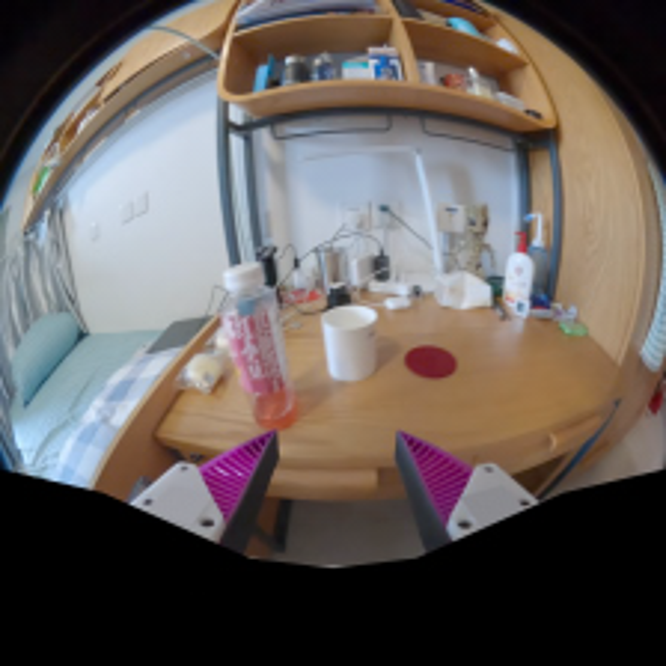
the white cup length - 10.6 cm.
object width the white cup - 6.7 cm.
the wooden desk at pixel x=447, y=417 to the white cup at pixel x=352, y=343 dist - 15.4 cm.
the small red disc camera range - 38.2 cm.
